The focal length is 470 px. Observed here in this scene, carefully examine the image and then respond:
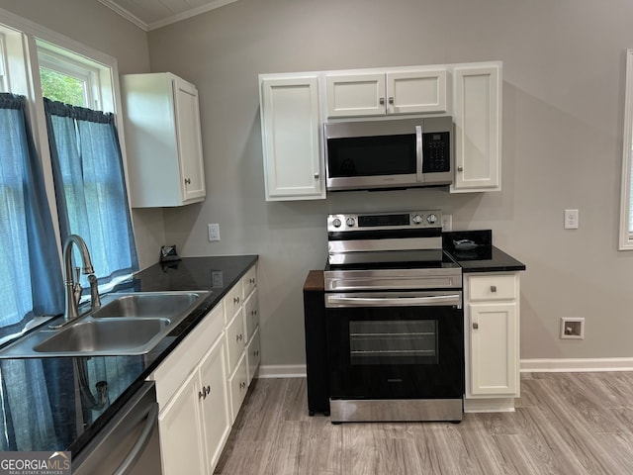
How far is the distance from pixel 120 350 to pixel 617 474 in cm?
229

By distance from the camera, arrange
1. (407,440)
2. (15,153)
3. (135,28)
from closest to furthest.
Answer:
(15,153) < (407,440) < (135,28)

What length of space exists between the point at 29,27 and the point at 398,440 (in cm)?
267

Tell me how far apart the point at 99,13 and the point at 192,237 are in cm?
148

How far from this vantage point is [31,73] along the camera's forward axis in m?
1.98

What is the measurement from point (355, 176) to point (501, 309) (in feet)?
3.72

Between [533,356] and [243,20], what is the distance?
3.06 meters

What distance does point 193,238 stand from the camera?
3.38 meters

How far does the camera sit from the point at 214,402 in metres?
2.24

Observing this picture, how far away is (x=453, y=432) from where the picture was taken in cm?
265

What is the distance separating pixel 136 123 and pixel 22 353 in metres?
1.59

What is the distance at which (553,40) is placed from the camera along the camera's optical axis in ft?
10.0

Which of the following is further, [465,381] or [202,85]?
[202,85]

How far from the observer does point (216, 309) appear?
2305 mm

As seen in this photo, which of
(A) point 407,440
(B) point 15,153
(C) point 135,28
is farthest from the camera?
(C) point 135,28

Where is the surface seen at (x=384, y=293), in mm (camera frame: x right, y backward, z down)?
(384, -2684, 317)

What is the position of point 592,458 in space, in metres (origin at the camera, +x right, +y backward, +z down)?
(1.37, -2.35, 1.10)

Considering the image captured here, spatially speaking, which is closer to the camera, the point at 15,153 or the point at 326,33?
the point at 15,153

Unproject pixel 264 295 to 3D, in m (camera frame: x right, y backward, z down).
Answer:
(-0.37, -3.42, 0.42)

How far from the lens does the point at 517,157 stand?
317cm

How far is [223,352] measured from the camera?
2.41 meters

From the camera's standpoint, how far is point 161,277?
109 inches

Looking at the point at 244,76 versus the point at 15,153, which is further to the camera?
the point at 244,76
